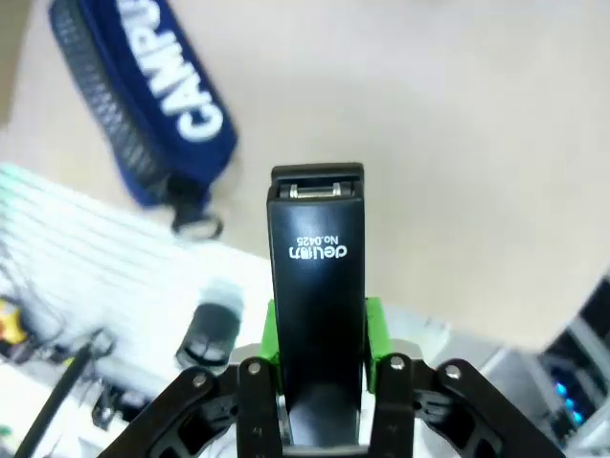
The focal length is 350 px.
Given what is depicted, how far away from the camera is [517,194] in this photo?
29.1 cm

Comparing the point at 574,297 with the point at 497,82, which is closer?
the point at 497,82

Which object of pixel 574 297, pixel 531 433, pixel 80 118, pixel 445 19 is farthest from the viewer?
pixel 574 297

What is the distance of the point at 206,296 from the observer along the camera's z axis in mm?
518

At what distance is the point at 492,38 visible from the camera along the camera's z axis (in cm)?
23.3

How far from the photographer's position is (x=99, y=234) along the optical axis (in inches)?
18.82

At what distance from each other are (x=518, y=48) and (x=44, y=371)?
98.2 cm

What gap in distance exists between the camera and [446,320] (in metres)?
0.35

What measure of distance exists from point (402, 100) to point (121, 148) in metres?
0.21

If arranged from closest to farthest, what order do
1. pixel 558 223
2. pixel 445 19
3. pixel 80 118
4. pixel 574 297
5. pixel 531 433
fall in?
pixel 531 433
pixel 445 19
pixel 80 118
pixel 558 223
pixel 574 297

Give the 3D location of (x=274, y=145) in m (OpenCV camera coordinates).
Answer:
(-0.025, -0.069, 0.282)

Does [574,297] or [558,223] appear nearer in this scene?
[558,223]

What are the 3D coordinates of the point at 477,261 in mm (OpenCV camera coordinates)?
(174, 32, 322)

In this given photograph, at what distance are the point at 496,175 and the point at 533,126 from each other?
0.200ft

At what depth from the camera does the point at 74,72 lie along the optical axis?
0.17 metres

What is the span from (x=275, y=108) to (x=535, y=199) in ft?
0.86

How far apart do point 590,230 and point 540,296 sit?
0.325 ft

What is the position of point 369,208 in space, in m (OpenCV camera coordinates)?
(0.056, -0.018, 0.303)

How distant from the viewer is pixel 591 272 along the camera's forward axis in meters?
0.33

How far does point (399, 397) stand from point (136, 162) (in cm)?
19.7

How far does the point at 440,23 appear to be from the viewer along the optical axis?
23.2cm

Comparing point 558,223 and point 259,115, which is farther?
point 558,223

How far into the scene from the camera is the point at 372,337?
0.393 ft
